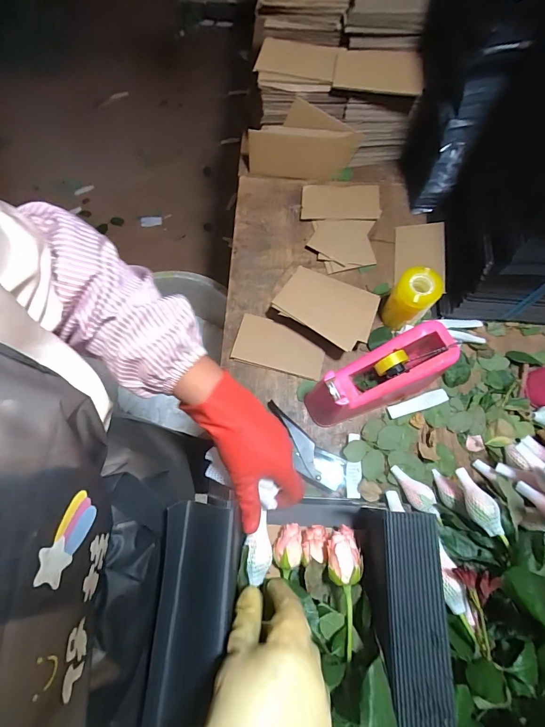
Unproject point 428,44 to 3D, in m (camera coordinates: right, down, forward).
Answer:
(0.241, -0.492, 0.563)

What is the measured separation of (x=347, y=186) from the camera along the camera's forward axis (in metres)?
0.676

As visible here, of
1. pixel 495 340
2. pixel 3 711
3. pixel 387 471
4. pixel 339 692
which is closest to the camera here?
pixel 3 711

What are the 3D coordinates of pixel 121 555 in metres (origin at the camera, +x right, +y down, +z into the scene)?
(-0.129, 0.164, 0.312)

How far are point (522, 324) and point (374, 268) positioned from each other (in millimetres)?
253

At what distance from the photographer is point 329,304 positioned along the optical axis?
56.7cm

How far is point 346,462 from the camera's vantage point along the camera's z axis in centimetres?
51.8

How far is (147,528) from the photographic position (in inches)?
13.32

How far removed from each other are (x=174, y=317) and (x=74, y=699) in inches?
10.94

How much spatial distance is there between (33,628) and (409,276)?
0.519 metres

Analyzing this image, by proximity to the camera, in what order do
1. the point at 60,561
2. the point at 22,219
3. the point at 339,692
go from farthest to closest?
the point at 339,692 > the point at 22,219 > the point at 60,561

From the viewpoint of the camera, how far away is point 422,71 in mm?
580

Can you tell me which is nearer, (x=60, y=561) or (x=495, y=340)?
(x=60, y=561)

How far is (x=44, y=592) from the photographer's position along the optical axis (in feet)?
0.611

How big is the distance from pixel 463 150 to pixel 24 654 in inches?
28.11

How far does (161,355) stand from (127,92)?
2.254m

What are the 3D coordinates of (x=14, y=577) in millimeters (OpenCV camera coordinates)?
(-122, 102, 173)

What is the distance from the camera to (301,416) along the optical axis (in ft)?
1.832

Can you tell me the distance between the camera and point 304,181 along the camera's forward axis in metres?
0.681

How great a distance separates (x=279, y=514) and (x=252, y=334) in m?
0.280

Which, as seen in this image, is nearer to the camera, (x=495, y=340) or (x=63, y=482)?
(x=63, y=482)

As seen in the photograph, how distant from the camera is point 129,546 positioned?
320 millimetres

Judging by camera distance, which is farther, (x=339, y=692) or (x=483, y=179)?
(x=483, y=179)
